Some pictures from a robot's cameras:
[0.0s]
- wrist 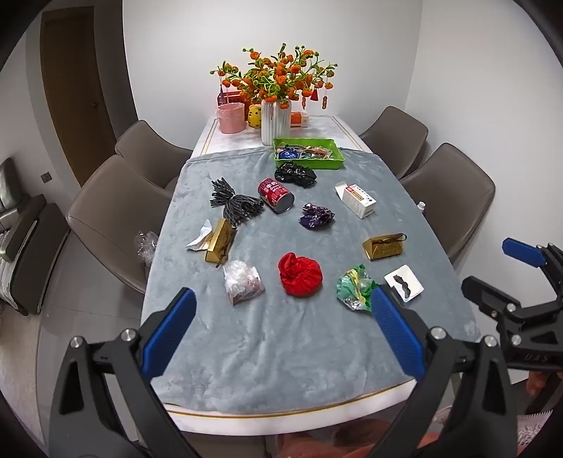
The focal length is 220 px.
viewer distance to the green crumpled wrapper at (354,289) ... 37.5 centimeters
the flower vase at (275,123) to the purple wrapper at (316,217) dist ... 43.6 centimeters
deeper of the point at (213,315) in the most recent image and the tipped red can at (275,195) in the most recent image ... The tipped red can at (275,195) in the most recent image
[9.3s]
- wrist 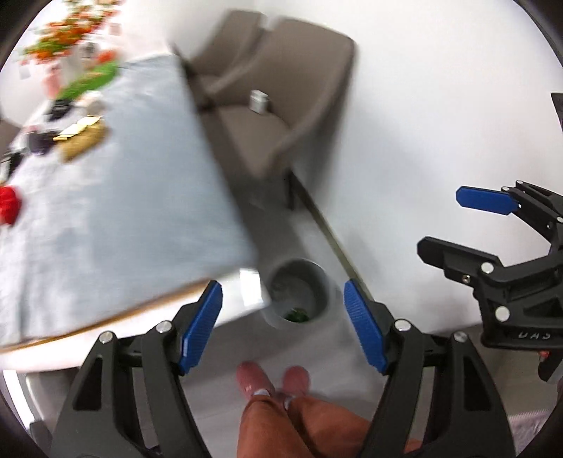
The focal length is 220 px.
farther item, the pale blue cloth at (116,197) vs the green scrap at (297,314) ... The green scrap
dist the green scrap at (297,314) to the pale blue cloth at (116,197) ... 79.5 centimeters
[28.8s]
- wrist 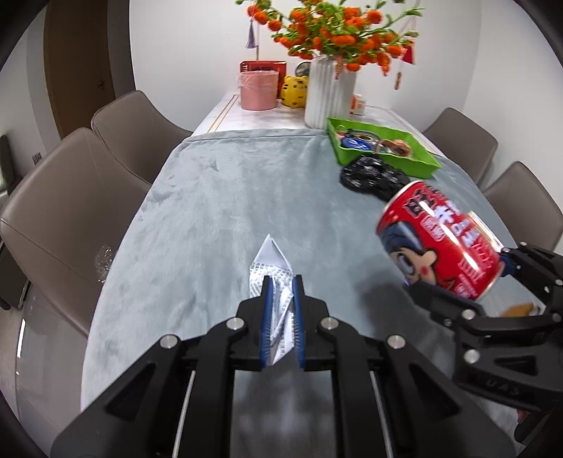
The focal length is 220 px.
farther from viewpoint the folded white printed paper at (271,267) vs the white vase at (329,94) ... The white vase
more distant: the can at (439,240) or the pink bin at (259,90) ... The pink bin
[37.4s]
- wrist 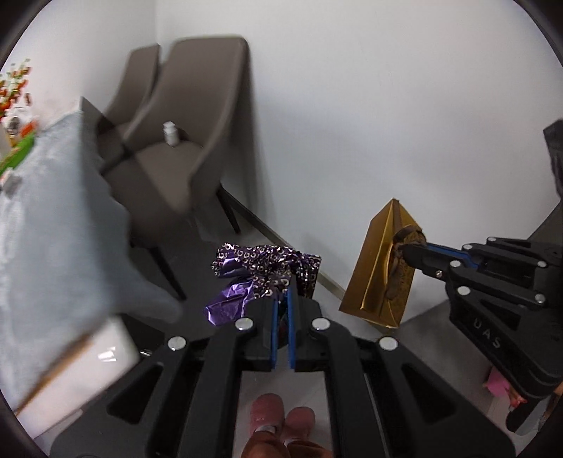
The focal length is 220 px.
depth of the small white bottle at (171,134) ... 68.5 centimeters
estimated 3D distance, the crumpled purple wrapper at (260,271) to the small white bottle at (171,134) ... 78.7 centimeters
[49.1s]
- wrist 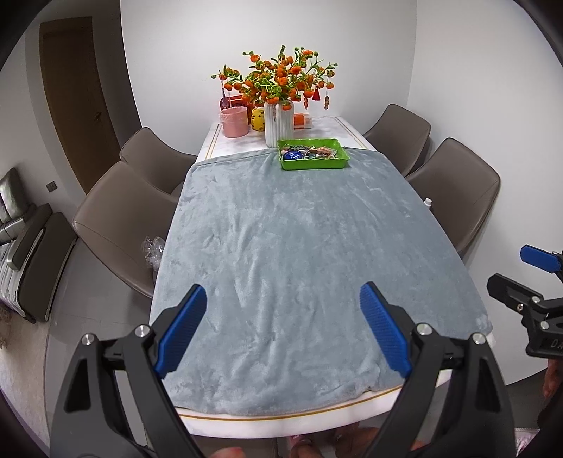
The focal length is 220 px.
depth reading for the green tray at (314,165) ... 69.9 centimeters
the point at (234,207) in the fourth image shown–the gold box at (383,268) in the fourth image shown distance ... 107.0 centimeters
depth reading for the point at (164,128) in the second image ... 27.7 centimeters
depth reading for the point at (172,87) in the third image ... 70.9 centimeters
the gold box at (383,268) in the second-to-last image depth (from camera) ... 13.9 centimeters
